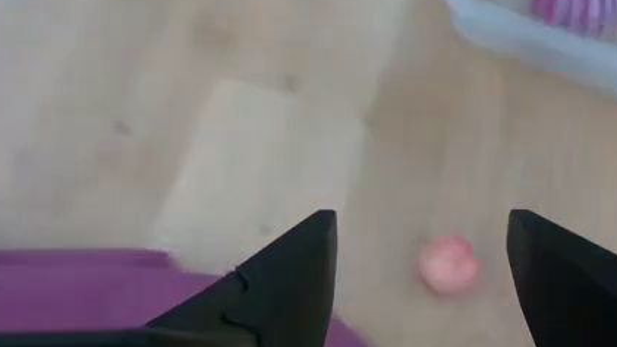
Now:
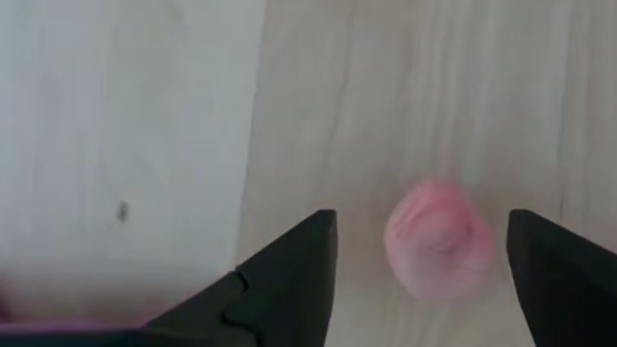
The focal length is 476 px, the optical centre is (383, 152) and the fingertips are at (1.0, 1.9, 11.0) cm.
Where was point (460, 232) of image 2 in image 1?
[463, 258]
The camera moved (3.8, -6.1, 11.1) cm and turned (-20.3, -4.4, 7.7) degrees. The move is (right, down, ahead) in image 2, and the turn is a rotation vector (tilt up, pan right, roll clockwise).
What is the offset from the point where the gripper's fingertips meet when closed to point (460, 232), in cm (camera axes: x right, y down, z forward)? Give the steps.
Match in image 1: (463, 258)
Lens distortion: small
Corrected for the turn = (463, 258) rotated by (20.3, 4.4, -7.7) degrees = (503, 74)
Disparity in y = 74 − 232 = -158 px
Pixels from centre = 74 − 152 = -78 px
Depth = (focal length × move down − pixels from centre × move ahead) ÷ disparity = (476 × (-6.1) − (-78) × 11.1) ÷ (-158) = (-2903.6 − (-865.8)) ÷ (-158) = -2037.8 ÷ (-158) = 12.9 cm
Right of the camera = (x − centre x) × depth ÷ focal length = (460 − 383) × 12.9 ÷ 476 = 2.1 cm
Down from the camera = (y − centre y) × depth ÷ focal length = (232 − 152) × 12.9 ÷ 476 = 2.2 cm
From the fingertips = (right, down, depth) − fingertips = (2.1, 2.2, 12.9) − (1.0, 1.9, 11.0) = (1.1, 0.3, 1.9) cm
Between the fingers? no
